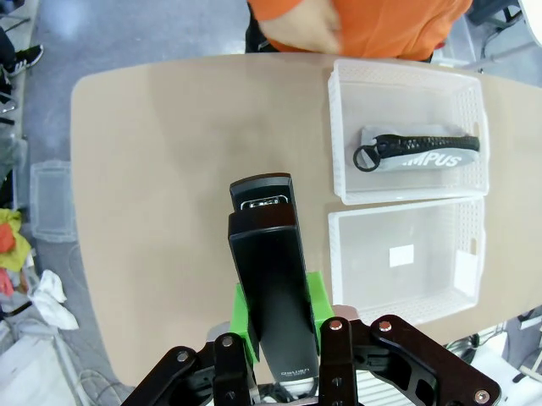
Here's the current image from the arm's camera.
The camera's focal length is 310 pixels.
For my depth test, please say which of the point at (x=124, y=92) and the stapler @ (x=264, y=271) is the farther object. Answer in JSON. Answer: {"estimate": "point at (x=124, y=92)"}
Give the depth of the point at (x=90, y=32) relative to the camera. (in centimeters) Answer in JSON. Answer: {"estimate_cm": 119}
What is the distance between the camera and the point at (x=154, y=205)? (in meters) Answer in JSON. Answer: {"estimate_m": 0.47}
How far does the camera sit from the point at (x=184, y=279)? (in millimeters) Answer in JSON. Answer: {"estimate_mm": 493}
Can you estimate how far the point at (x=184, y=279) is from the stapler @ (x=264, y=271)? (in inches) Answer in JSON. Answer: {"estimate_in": 16}
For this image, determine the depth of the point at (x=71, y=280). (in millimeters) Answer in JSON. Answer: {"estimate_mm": 1309}
